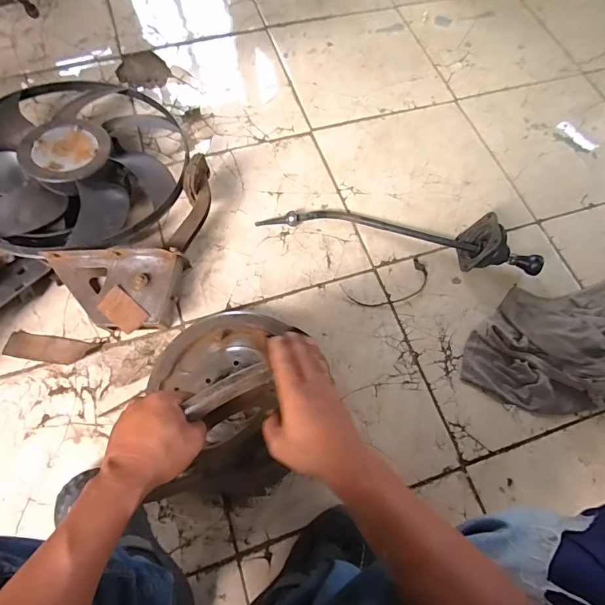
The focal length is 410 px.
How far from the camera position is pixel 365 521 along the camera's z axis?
0.341m

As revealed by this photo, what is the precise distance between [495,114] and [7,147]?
3.553 ft

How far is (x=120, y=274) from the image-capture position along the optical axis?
74.1cm

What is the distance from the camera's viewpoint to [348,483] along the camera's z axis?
35.3cm

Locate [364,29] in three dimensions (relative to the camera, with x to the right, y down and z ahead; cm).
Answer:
(16.6, -73.2, 109.3)

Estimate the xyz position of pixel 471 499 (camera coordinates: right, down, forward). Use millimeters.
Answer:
(277, 324, 672)

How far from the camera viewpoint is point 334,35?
1080 mm

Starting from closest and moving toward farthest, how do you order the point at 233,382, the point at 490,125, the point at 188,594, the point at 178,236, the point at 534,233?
the point at 233,382 → the point at 188,594 → the point at 178,236 → the point at 534,233 → the point at 490,125

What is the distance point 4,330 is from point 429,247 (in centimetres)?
84.7

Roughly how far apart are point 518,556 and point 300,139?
88.9 cm

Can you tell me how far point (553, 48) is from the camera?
1.087 meters

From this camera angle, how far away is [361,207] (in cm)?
90.0

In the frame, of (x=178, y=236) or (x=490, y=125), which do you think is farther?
(x=490, y=125)

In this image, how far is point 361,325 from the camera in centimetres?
80.3

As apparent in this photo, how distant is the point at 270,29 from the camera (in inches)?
42.75

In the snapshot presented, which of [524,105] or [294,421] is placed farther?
[524,105]

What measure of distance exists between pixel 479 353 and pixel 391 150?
0.506m

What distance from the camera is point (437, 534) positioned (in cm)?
31.1

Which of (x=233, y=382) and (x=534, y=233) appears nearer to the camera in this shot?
(x=233, y=382)

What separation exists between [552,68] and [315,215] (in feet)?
2.499

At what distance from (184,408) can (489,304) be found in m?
0.655

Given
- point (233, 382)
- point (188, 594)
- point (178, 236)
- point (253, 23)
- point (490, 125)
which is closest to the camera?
point (233, 382)

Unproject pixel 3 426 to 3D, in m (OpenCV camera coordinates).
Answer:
(-0.507, 0.210, 0.692)
